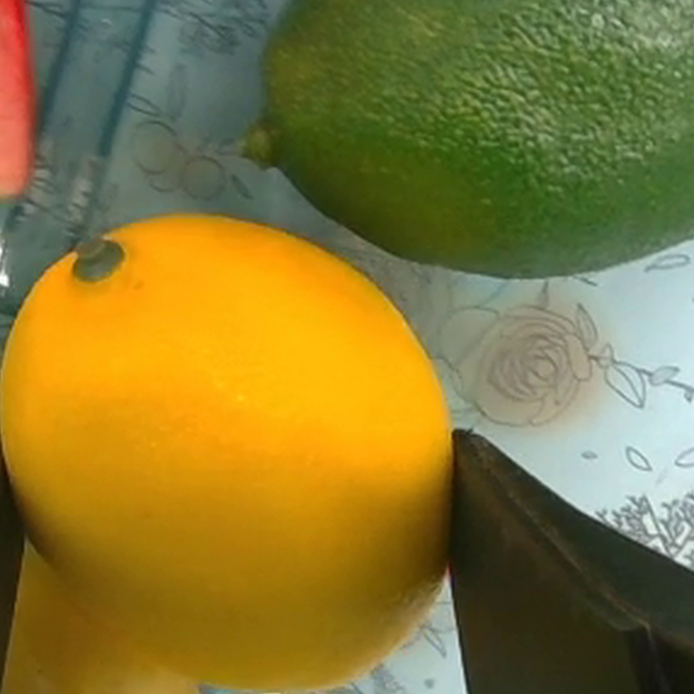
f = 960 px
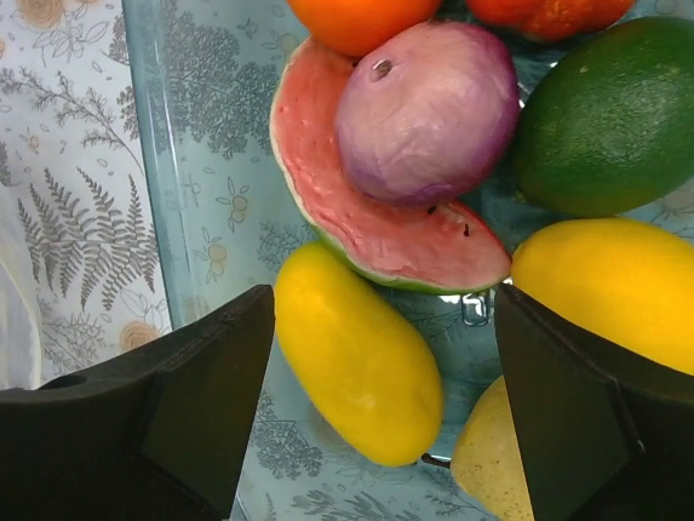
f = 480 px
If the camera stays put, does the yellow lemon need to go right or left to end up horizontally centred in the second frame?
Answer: Left.
